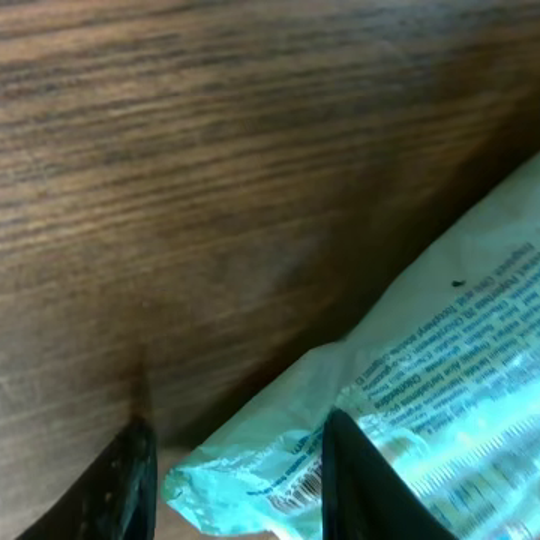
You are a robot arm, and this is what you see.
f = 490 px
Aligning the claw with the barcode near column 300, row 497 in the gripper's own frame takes 1.3 centimeters right and 1.1 centimeters down.
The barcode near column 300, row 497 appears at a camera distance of 9.7 centimeters.
